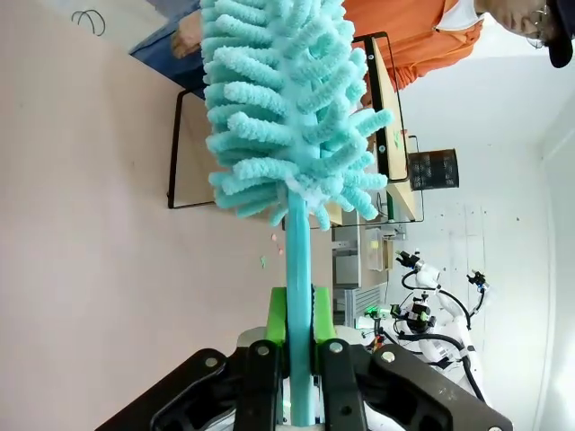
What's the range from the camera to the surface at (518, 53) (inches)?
66.4 in
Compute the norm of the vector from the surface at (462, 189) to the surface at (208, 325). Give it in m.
3.837 m
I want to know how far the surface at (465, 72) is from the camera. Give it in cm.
212.7 cm
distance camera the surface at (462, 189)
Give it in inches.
141.9 in
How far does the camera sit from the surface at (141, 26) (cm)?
142.4 cm
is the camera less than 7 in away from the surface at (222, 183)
Yes
